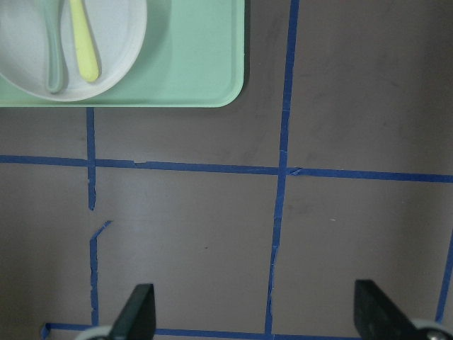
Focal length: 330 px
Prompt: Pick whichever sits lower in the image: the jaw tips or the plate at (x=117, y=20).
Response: In the image, the jaw tips appear lower than the plate at (x=117, y=20).

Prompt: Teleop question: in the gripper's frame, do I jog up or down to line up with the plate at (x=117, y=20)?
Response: It's up.

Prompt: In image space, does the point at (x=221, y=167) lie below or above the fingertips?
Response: The point at (x=221, y=167) appears above the fingertips in the picture.

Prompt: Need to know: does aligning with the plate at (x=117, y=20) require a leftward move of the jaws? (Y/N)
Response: Y

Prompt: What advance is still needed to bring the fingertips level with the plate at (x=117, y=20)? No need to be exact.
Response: The plate at (x=117, y=20) is 0.25 m ahead.

